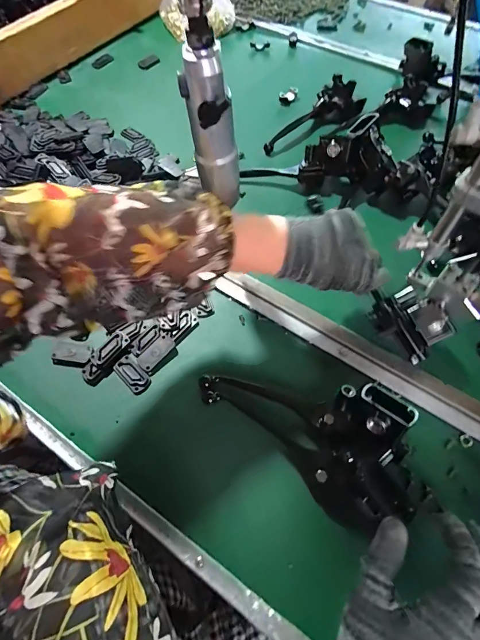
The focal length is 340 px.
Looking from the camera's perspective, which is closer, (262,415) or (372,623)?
(372,623)

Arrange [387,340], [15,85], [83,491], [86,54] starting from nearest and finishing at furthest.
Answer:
[83,491] < [387,340] < [15,85] < [86,54]

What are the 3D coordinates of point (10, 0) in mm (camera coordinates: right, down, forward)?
(-416, -579, 612)

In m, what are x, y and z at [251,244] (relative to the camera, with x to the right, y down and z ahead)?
(0.011, -0.072, 0.321)

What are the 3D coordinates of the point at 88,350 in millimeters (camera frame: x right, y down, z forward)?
(-185, 37, 410)

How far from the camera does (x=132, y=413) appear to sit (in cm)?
38.4

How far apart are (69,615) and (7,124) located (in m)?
0.725

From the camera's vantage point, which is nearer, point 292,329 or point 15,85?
point 292,329

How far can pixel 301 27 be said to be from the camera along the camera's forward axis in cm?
78.4

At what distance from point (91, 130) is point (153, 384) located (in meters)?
0.479

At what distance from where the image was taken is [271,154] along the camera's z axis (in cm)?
58.4

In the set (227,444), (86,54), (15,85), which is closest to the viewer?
(227,444)

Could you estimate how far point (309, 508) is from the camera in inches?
12.94

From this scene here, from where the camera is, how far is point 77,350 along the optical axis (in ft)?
1.350

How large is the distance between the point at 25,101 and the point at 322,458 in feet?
2.638

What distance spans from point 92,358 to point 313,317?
27.7cm

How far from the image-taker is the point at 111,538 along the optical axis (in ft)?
0.718

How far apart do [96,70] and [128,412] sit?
718mm

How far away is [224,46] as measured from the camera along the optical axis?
75.6 cm

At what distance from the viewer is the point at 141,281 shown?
0.976ft

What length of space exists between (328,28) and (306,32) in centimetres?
5.7

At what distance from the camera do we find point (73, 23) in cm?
66.9

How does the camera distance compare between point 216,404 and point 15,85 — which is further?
point 15,85
